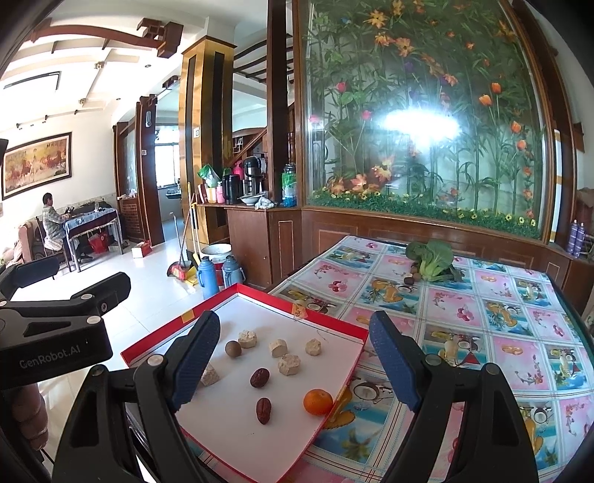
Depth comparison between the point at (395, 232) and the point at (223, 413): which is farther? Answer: The point at (395, 232)
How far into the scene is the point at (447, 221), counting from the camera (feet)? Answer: About 3.6 feet
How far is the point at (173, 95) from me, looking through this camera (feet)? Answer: About 8.9 feet
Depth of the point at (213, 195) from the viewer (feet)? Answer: About 5.8 feet
